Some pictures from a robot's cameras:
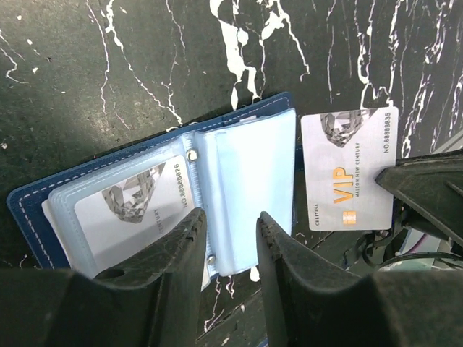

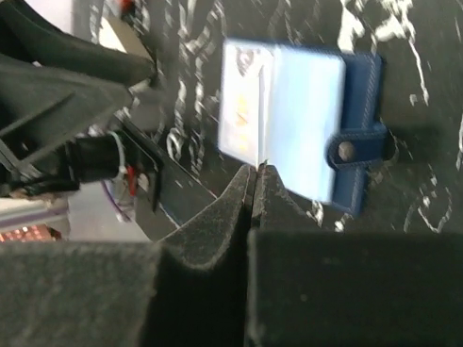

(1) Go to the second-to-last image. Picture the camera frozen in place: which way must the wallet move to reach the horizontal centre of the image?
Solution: right
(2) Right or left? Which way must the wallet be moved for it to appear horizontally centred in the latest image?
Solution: left
